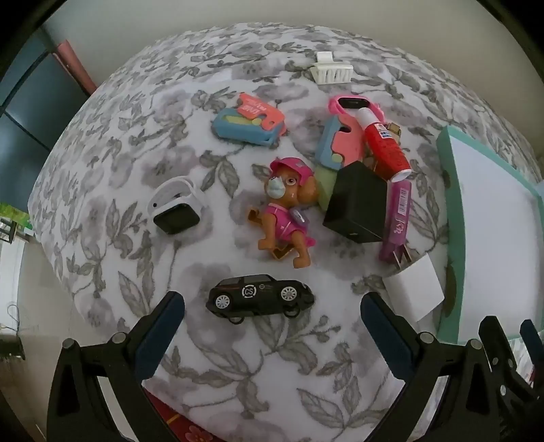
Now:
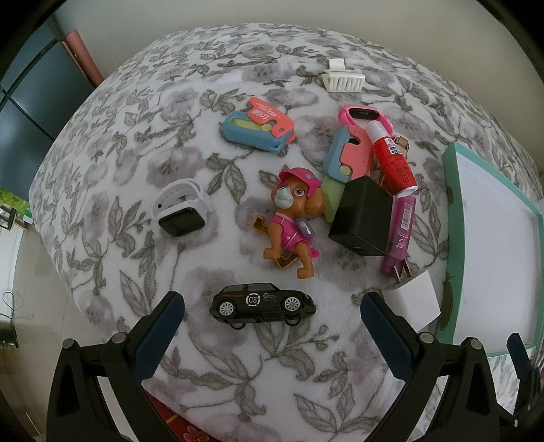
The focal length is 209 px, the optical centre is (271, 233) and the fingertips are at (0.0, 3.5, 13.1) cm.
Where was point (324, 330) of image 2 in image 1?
[325, 321]
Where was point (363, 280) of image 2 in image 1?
[362, 268]
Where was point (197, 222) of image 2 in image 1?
[191, 218]
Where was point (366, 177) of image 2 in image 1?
[358, 163]
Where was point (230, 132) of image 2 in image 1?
[221, 128]
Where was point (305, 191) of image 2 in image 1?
[297, 179]
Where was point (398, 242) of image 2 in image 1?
[396, 227]
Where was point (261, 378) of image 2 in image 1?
[263, 373]
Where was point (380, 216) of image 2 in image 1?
[375, 202]
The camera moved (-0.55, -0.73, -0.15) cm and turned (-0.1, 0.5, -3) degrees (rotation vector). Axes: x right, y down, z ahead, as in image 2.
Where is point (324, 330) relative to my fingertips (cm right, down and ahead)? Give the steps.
In image 1: (325, 321)
Lens distortion: too large to triangulate
Depth by eye ≈ 15.0 cm
Right of the camera ≈ 4.2 cm
Down from the camera ≈ 7.8 cm
Offset = (right, down, depth) − fingertips = (4.2, 7.8, 15.0) − (0.0, 3.5, 13.1) = (4.2, 4.3, 1.9) cm
Would the fingertips close on that exact spot? no
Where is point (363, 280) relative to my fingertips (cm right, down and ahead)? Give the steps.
In image 1: (362, 268)
Lens distortion: small
Without the rotation = (362, 268) rotated by (0.1, -0.5, 3) degrees = (358, 272)
Disparity in y = 272 − 280 = -8 px, too small to triangulate
Depth by eye ≈ 15.9 cm
Right of the camera ≈ 7.7 cm
Down from the camera ≈ 3.9 cm
Offset = (right, down, depth) − fingertips = (7.7, 3.9, 15.9) − (0.0, 3.5, 13.1) = (7.7, 0.4, 2.8) cm
Would the fingertips close on that exact spot? no
